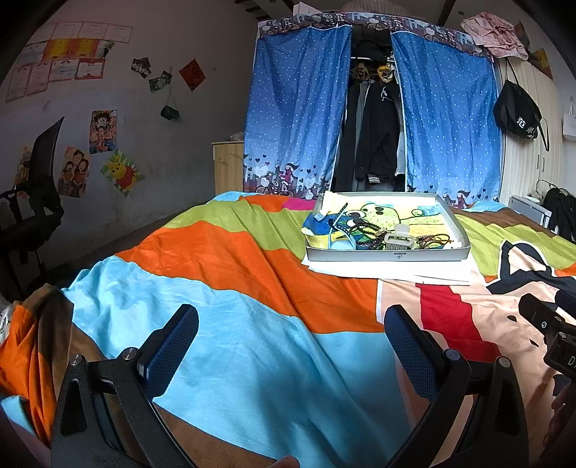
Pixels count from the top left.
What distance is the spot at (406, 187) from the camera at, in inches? approx. 43.0 inches
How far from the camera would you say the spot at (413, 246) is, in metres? approx. 0.382 metres
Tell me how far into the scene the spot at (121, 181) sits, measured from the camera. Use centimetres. approx. 144.4 centimetres
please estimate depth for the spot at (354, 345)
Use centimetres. approx. 23.5 centimetres
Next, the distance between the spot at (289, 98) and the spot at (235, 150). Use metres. approx. 0.599 metres
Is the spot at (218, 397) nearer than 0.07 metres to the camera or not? no
